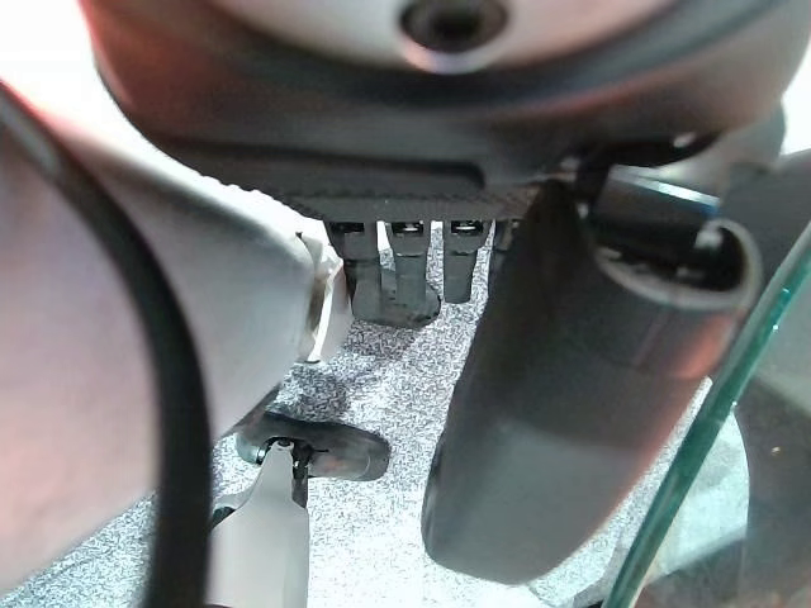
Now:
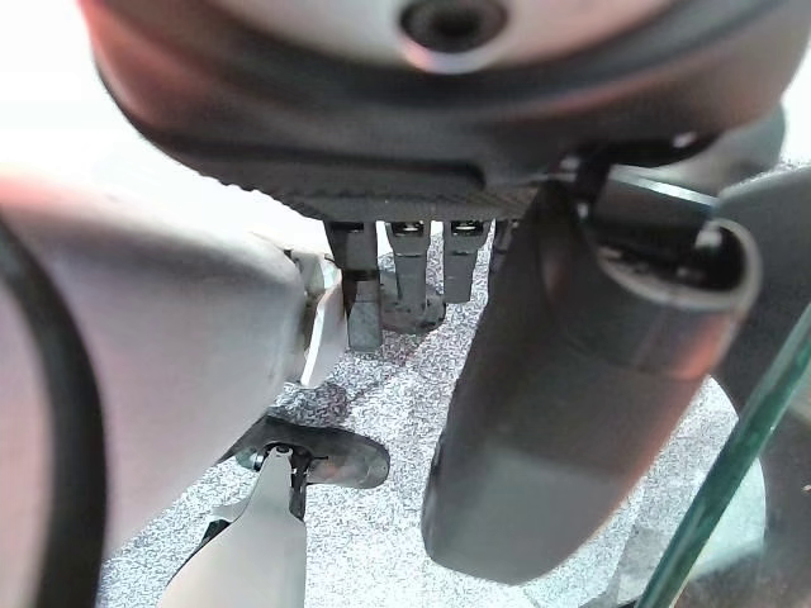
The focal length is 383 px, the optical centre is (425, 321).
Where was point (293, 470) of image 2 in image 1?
[294, 463]
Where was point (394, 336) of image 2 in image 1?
[391, 331]
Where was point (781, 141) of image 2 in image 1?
on the gripper
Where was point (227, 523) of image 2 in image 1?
[232, 510]
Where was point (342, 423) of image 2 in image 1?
[342, 417]
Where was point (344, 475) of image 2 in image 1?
[344, 468]
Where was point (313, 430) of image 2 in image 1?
[313, 424]
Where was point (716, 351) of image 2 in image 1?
on the gripper
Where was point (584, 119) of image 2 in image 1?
on the gripper
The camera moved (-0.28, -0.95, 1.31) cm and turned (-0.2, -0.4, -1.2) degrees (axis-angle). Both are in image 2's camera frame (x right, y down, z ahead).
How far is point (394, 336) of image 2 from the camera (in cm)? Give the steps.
Same point in image 1: (391, 331)
Lens distortion: small
With the camera's turn undone = (391, 331) rotated by (0.2, 0.4, 1.2) degrees = (394, 329)
Disparity in y = 329 − 336 = -7 px, too small to triangulate
Depth by eye ≈ 51.1 cm
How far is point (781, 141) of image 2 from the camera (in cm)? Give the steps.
Same point in image 1: it moves with the camera, so can't triangulate
Depth by eye ≈ 5.4 cm
